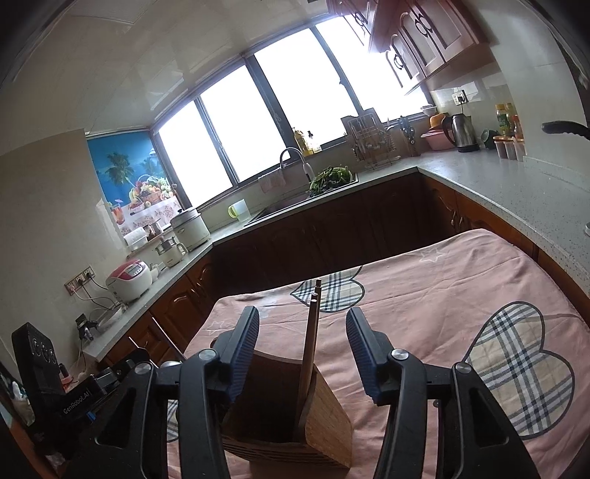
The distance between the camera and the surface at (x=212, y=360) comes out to 7.4cm.
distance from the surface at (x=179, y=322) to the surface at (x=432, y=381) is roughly 133.4cm
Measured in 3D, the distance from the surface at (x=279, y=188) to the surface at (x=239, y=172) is 55.9cm.
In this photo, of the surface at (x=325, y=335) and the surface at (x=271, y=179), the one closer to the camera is the surface at (x=325, y=335).
